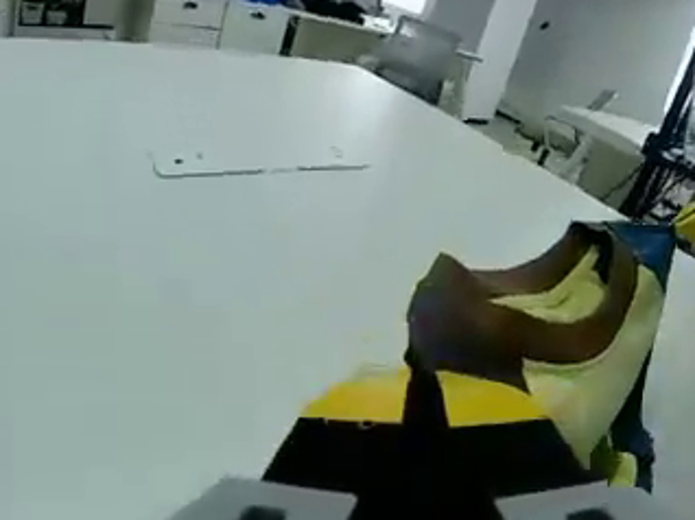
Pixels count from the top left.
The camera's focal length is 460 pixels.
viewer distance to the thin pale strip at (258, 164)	53.6 centimetres.
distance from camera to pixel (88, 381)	23.9 centimetres.
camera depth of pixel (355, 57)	292.6 centimetres.
